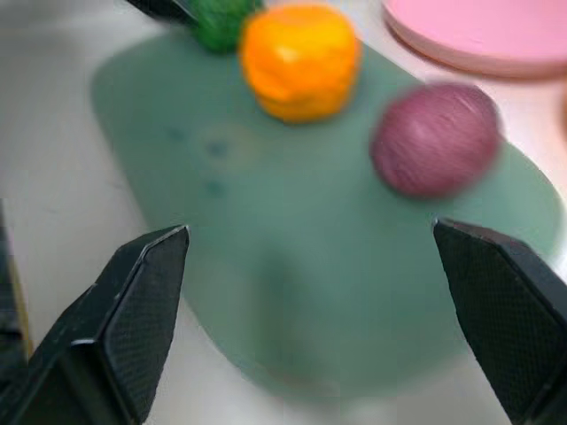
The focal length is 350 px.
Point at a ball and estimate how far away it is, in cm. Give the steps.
Location: (436, 142)
Edge pixels: (372, 140), (500, 140)
Span in pixels = 500 - 372 = 128 px
Real span ≈ 6.2 cm
Depth = focal length * real span / span in pixels = 350 * 6.2 / 128 = 17.0 cm
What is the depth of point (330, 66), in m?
0.20
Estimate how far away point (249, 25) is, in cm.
20.5
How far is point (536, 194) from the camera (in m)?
0.19
